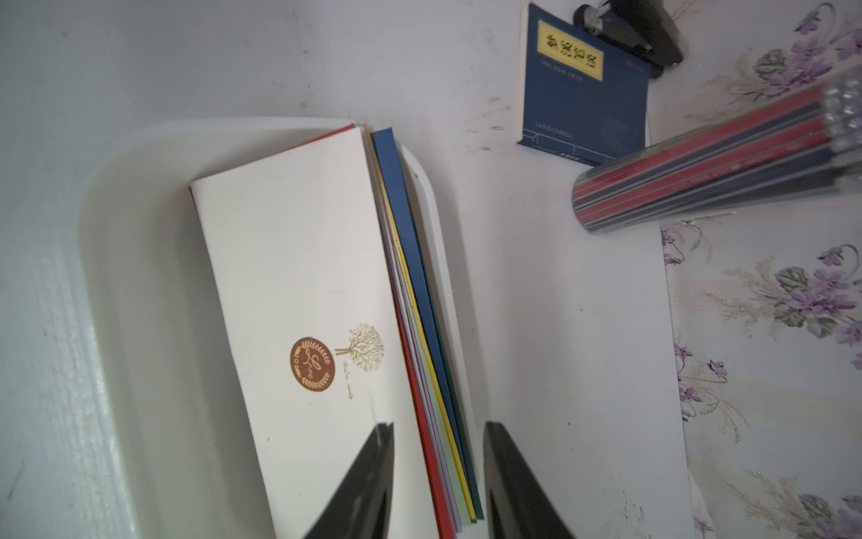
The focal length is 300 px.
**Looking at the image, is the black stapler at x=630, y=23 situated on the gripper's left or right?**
Right.

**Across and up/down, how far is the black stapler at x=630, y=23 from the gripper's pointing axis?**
8.2 in to the right, 6.4 in up.

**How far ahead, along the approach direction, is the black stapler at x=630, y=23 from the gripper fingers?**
13.4 in.

